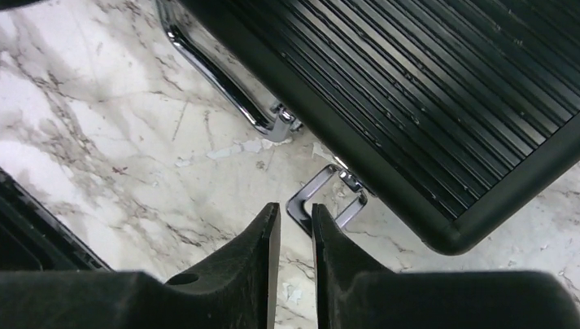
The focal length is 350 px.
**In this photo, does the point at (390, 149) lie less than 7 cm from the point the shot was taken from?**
no

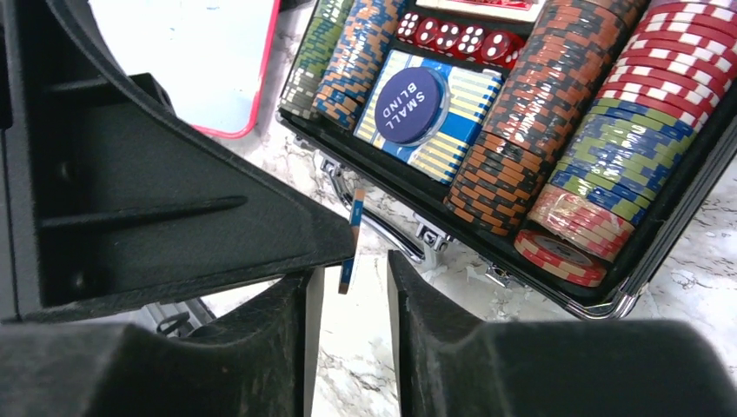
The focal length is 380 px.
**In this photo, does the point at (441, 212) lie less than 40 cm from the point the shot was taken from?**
yes

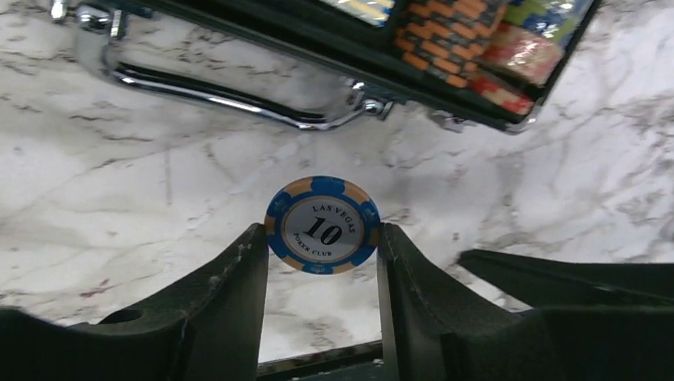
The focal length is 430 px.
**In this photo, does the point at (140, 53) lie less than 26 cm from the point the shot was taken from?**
yes

